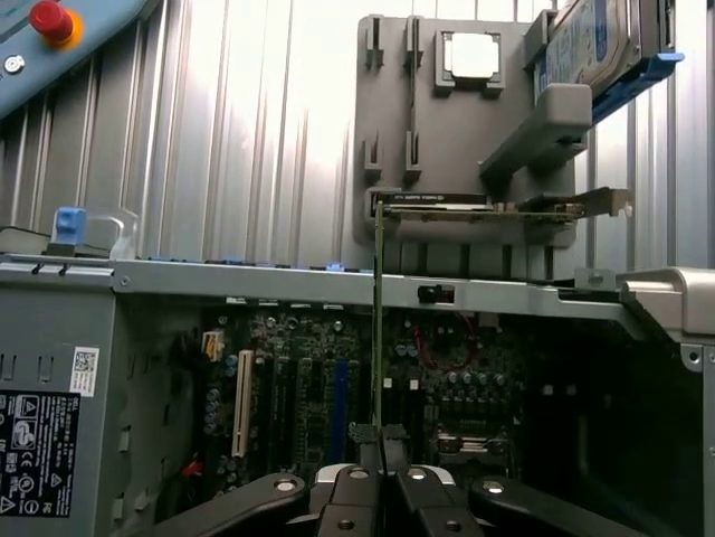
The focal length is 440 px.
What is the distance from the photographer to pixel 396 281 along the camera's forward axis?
0.778ft

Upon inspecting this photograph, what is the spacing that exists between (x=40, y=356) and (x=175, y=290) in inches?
3.20

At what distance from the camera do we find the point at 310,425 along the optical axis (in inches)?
14.80

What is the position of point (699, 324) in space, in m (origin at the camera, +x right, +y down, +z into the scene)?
(0.188, 0.028, 0.239)

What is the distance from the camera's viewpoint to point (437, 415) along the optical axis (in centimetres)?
37.9

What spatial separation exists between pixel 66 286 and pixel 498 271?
0.34 metres

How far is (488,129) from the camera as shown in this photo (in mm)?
412

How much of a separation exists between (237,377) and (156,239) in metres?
0.15

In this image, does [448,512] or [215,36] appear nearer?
[448,512]

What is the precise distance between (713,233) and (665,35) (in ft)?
0.81

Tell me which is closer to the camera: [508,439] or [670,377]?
[670,377]

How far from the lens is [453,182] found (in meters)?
0.41

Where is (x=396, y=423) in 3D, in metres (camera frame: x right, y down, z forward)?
(0.034, 0.128, 0.375)

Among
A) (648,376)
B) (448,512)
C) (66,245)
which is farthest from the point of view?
(648,376)

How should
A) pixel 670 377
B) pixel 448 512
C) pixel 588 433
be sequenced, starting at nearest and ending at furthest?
pixel 448 512, pixel 670 377, pixel 588 433

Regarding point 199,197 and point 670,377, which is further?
point 199,197

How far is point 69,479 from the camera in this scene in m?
0.23

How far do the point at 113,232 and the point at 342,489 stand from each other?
0.791 feet

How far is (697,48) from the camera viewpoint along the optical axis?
437 mm

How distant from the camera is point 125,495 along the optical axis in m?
0.26

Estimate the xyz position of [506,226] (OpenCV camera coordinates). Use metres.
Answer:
(0.140, -0.044, 0.409)

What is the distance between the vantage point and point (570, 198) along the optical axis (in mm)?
351

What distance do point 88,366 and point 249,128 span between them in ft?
0.86
